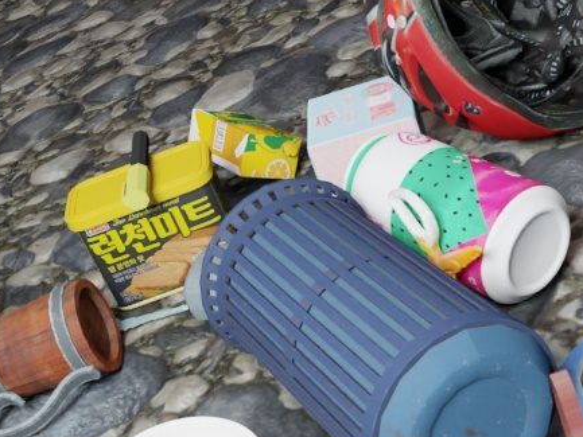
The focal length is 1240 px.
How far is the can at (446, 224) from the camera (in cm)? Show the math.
Endpoints: (355, 153), (563, 264)
Real size ≈ 17.4 cm
Apparent size = sqrt((563 - 355)^2 + (264 - 153)^2) = 236 px
Depth = focal length * real size / apparent size = 1240 * 17.4 / 236 = 91.4 cm
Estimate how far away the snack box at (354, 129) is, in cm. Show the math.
Endpoints: (306, 147), (416, 110)
Real size ≈ 10.1 cm
Apparent size = sqrt((416 - 306)^2 + (147 - 110)^2) = 116 px
Depth = focal length * real size / apparent size = 1240 * 10.1 / 116 = 108.0 cm
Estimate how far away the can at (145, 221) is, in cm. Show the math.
Endpoints: (70, 230), (208, 146)
Real size ≈ 14.0 cm
Apparent size = sqrt((208 - 70)^2 + (230 - 146)^2) = 162 px
Depth = focal length * real size / apparent size = 1240 * 14.0 / 162 = 107.2 cm
